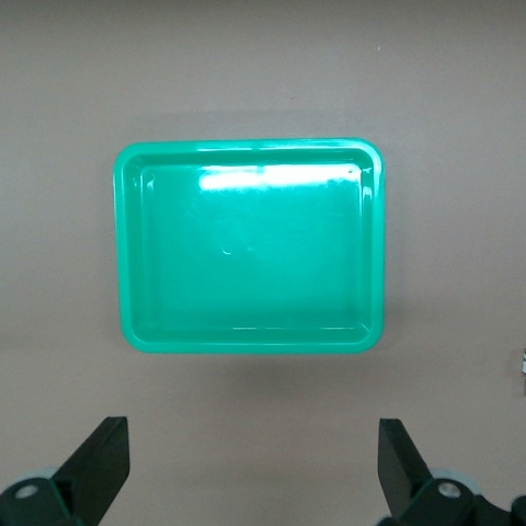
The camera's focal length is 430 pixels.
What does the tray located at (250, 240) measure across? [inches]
I'd say 13.0 inches.
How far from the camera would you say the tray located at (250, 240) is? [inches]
Estimated at 21.7 inches.
